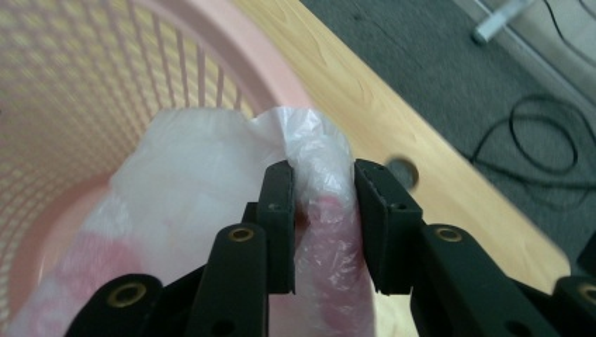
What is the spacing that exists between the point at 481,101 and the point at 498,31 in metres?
0.390

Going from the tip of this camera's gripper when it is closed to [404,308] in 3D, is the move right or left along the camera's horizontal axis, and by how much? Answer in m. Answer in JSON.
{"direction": "right", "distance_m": 0.112}

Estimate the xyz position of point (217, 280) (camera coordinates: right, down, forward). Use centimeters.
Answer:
(-1.5, 2.1, 5.6)

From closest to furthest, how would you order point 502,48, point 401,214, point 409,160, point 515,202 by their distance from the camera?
point 401,214 → point 409,160 → point 515,202 → point 502,48

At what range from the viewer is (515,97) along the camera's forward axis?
4.208ft

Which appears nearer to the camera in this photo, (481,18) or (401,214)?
(401,214)

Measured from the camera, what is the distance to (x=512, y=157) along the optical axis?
3.940ft

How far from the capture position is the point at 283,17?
1.381 ft

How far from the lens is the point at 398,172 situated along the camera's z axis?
0.390 m

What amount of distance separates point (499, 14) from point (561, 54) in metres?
0.357

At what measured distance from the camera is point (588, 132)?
4.280 ft

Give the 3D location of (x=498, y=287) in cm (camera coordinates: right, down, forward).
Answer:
(3.6, 2.1, 5.4)

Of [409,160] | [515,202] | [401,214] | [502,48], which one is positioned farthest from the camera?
[502,48]

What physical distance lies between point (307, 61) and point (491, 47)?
4.289ft

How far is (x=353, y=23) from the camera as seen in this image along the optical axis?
1225 mm

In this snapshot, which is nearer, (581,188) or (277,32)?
(277,32)

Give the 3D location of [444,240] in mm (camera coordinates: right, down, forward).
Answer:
(32, 16, 67)

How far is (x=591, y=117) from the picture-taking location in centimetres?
132.9

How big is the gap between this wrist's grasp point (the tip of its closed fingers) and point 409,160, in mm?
316

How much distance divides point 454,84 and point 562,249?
0.744 metres

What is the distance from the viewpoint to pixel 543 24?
1.428 meters

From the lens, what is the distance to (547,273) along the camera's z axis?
388mm

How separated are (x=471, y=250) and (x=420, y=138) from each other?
37.2 cm

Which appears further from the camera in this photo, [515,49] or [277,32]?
[515,49]

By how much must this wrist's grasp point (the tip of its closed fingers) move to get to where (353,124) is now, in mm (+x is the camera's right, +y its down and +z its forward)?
(64, -63, 284)

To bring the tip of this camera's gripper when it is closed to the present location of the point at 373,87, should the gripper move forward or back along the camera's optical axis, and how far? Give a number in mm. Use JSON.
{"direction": "forward", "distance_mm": 304}

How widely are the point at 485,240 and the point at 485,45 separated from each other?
127.7cm
